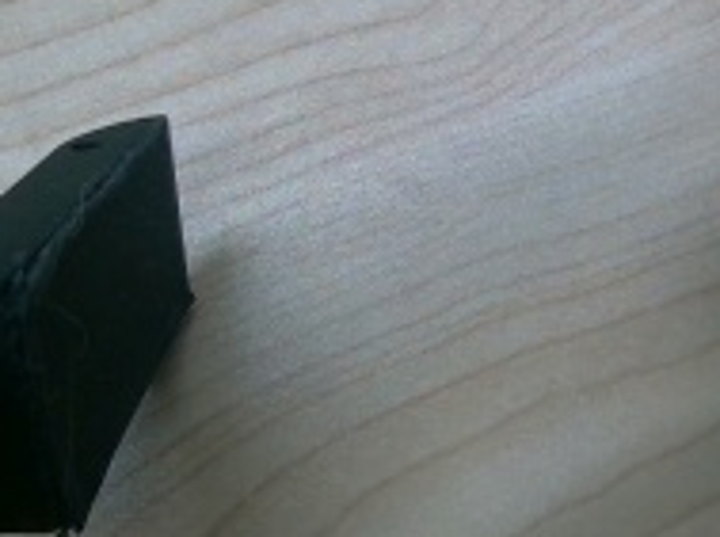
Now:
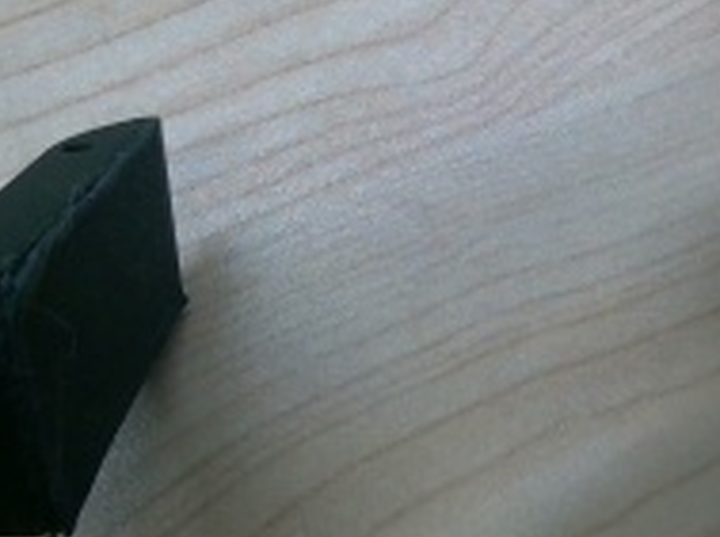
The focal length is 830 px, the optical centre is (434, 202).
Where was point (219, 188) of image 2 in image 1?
[218, 163]
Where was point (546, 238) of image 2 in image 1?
[539, 216]
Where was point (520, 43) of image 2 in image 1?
[517, 27]
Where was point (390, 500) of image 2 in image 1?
[379, 469]
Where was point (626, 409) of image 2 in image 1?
[614, 384]
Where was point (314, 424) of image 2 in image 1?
[306, 393]
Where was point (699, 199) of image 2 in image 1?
[690, 182]
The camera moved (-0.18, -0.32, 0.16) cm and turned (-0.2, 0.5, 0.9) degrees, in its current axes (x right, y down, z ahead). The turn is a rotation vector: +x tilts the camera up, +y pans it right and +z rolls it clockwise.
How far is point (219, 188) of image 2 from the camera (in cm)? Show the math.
In image 1: (218, 163)
Lens distortion: small
Without the rotation = (218, 163) rotated by (0.2, -0.5, -0.9) degrees = (210, 163)
Parallax in y = 163 - 188 = -25 px
Pixels from centre = 163 - 202 = -39 px
Depth = (focal length · move down - pixels from centre · move ahead) / parallax = (830 · (-0.32) - (-39) · 0.16) / (-25) = (-265.6 - (-6.24)) / (-25) = -259.36 / (-25) = 10.4 cm
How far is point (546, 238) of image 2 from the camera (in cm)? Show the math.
In image 1: (539, 216)
Lens distortion: small
Without the rotation = (539, 216) rotated by (0.2, -0.5, -0.9) degrees = (532, 211)
Parallax in y = 211 - 238 = -27 px
Pixels from centre = 211 - 202 = 9 px
Depth = (focal length · move down - pixels from centre · move ahead) / parallax = (830 · (-0.32) - 9 · 0.16) / (-27) = (-265.6 - 1.44) / (-27) = -267.04 / (-27) = 9.9 cm
